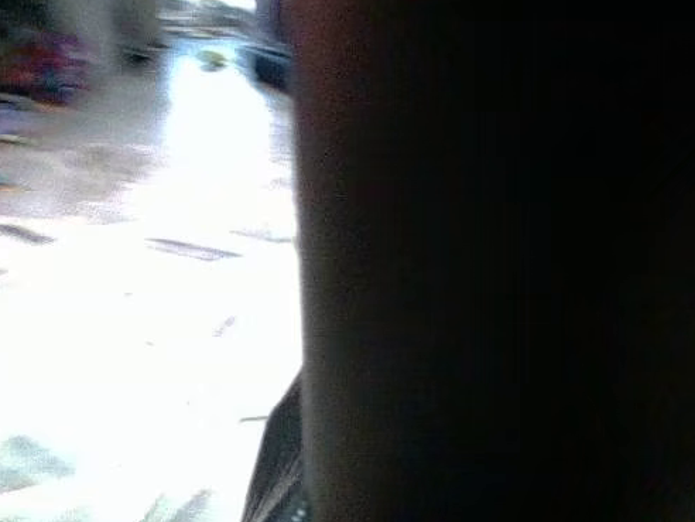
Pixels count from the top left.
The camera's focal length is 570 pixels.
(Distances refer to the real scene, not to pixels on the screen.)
the spot at (x=79, y=436) distance from the spot at (x=482, y=463):
114.5 cm
the spot at (x=393, y=508)/the spot at (x=79, y=436) closer to camera:
the spot at (x=393, y=508)
viewer distance to the spot at (x=482, y=463):
6.1 cm
